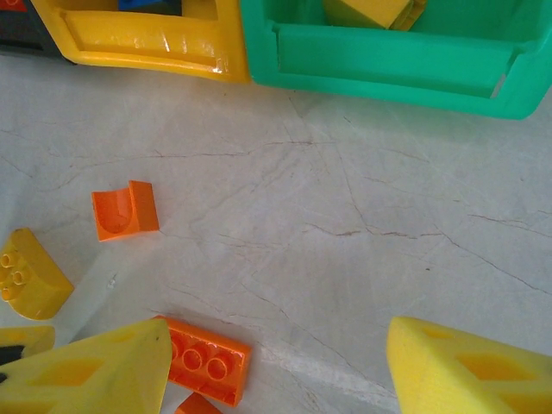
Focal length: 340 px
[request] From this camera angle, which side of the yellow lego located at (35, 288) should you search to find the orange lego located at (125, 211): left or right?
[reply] Right.
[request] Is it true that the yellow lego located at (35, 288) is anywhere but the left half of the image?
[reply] No.
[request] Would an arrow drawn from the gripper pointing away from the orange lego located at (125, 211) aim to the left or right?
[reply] Right.
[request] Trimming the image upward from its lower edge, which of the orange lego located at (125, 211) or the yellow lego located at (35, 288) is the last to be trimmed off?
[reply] The orange lego.
